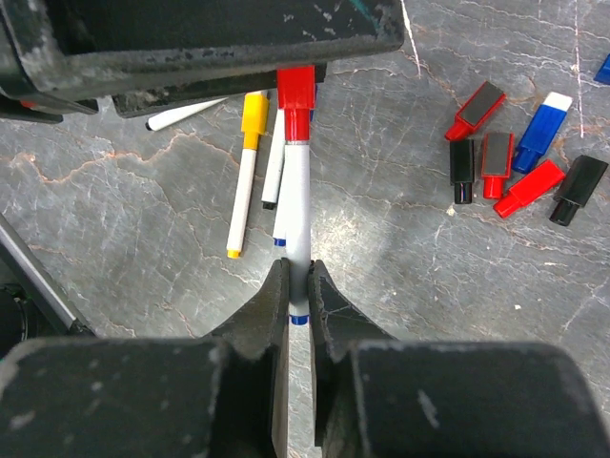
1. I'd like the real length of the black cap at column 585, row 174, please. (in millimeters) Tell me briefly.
It's 34 mm long.
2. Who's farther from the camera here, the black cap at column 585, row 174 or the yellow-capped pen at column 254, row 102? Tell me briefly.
Probably the yellow-capped pen.
